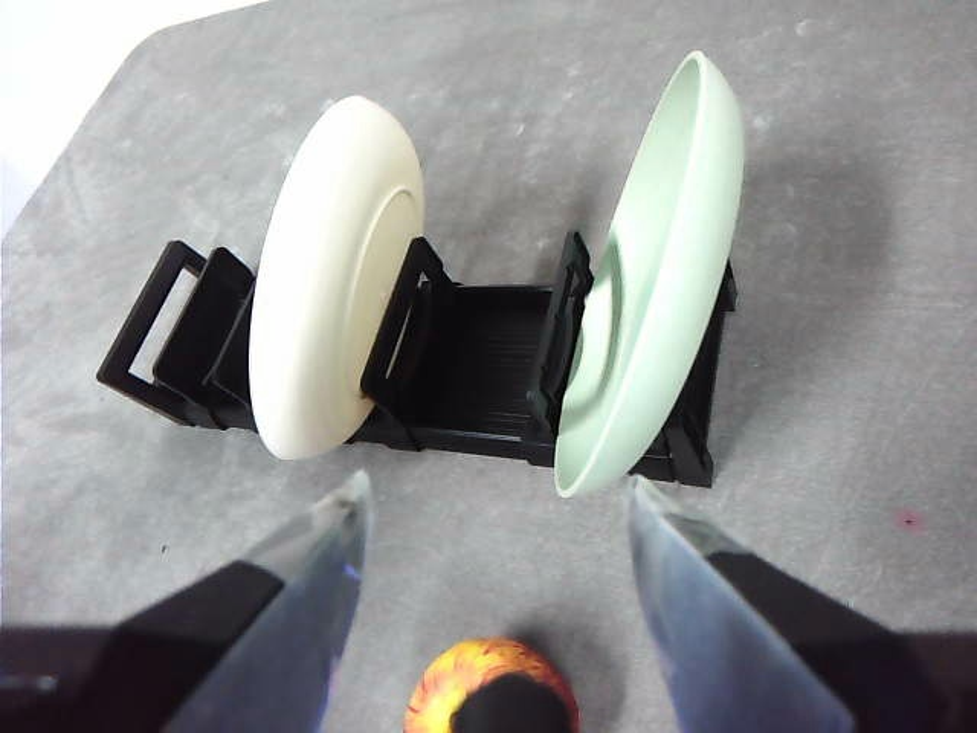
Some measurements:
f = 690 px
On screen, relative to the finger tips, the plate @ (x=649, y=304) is higher.
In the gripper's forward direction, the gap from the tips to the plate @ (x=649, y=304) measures 98 millimeters.
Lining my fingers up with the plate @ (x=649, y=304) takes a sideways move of 48 millimeters right.
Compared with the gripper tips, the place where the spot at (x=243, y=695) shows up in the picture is lower.
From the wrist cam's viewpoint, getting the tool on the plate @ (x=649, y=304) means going up.
